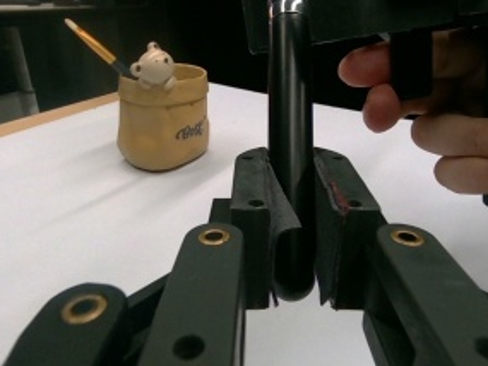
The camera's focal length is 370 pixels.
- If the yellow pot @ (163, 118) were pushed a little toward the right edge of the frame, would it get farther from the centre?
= no
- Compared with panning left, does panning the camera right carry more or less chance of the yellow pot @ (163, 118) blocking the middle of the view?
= less
